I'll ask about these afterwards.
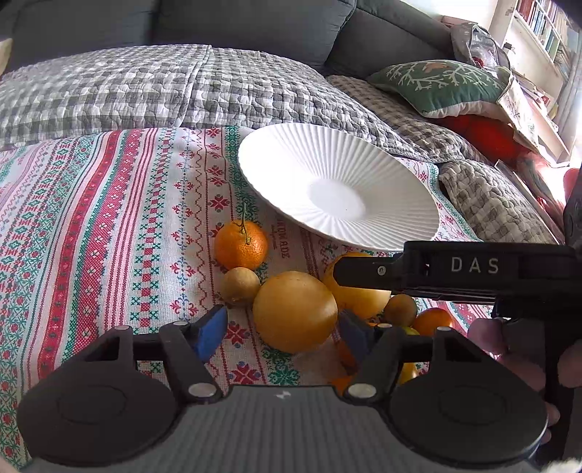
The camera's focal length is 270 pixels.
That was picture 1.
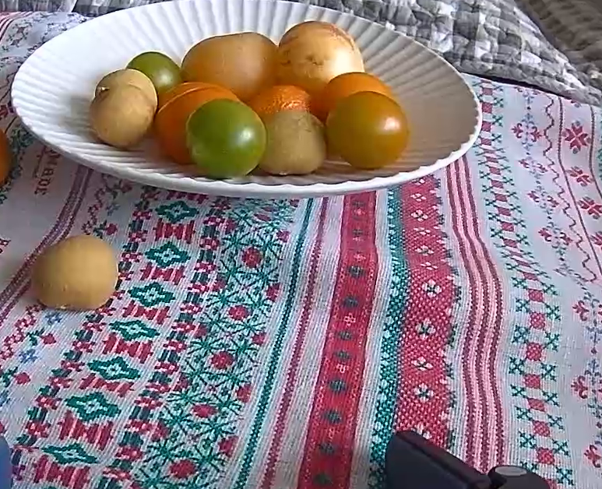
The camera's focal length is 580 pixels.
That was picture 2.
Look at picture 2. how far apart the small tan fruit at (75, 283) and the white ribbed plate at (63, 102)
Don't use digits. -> Eleven centimetres
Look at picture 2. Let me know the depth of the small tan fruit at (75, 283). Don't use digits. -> Seventeen centimetres
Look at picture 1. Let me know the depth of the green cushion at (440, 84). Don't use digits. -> Forty-three centimetres
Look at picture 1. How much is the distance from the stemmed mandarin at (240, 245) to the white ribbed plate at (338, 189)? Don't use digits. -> Sixteen centimetres
